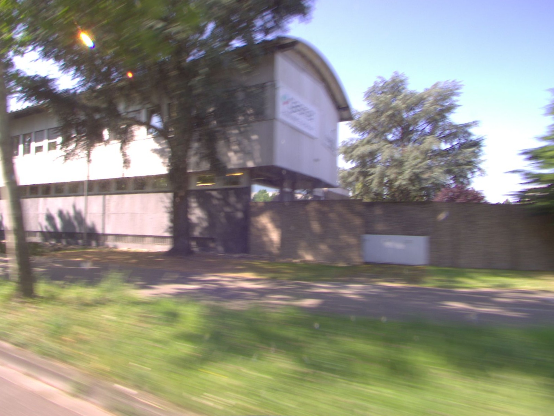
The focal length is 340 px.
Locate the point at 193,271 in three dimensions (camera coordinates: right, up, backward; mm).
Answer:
(-2626, -1907, -10489)

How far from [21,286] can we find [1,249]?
526 inches

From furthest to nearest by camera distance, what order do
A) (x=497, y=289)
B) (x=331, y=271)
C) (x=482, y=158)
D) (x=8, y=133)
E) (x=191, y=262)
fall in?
(x=482, y=158) > (x=191, y=262) > (x=331, y=271) > (x=497, y=289) > (x=8, y=133)

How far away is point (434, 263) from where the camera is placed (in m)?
13.1

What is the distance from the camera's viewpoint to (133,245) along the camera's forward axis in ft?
60.1

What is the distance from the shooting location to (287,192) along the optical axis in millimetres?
19442

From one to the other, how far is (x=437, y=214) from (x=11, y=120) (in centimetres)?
1322

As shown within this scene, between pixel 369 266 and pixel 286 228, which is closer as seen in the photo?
pixel 369 266

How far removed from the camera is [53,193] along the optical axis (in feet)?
71.9

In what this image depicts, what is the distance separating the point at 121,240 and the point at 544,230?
19.4 meters

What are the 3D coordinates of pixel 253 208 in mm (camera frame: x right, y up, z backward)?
(-1071, -41, -15151)

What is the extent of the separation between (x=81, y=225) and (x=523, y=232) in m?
22.4

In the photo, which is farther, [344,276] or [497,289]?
[344,276]

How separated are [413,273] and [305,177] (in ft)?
24.1

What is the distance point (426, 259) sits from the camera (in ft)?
43.4

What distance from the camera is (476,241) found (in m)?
13.1

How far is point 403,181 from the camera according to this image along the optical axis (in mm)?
34406

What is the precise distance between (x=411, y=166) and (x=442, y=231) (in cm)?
2223

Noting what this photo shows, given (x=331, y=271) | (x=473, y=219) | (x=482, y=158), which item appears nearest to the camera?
(x=331, y=271)

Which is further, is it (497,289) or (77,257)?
(77,257)

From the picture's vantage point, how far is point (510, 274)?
37.1ft

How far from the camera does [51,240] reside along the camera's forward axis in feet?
71.4

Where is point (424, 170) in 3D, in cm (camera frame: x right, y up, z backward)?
(1409, 343, -3368)
